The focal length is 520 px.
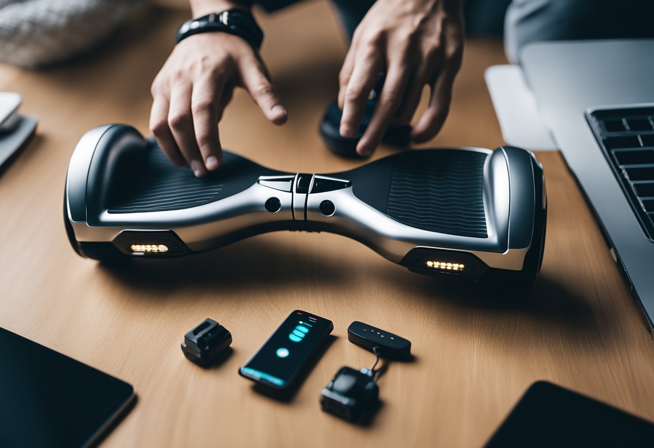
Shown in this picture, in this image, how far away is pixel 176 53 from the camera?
672 millimetres

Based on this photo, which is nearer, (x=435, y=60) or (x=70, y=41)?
(x=435, y=60)

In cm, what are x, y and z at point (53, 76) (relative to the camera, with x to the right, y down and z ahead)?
(-47, -25, 89)

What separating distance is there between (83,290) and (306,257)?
0.23 metres

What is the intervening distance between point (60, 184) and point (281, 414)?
46 cm

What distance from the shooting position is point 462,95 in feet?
2.63

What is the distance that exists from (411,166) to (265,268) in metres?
0.19

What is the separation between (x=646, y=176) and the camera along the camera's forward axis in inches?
22.2

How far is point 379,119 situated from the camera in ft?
1.98

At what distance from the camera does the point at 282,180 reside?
20.9 inches

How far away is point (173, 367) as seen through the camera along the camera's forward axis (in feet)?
1.50

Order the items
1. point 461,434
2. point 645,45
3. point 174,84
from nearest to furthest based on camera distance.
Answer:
point 461,434 → point 174,84 → point 645,45

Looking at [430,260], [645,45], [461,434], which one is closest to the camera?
[461,434]

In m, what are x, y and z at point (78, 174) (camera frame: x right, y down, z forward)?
(-0.25, -0.05, 0.52)

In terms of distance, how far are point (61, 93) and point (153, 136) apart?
37 centimetres

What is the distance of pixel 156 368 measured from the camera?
0.46 meters

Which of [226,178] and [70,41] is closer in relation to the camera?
[226,178]

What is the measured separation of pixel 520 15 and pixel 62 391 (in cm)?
83

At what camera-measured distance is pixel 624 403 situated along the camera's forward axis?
0.43 m

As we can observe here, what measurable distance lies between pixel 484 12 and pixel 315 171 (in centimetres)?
60

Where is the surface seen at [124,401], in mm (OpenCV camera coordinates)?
(-166, 145, 422)

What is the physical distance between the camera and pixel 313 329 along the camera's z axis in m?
0.47

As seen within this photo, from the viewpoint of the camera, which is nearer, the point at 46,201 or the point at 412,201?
the point at 412,201
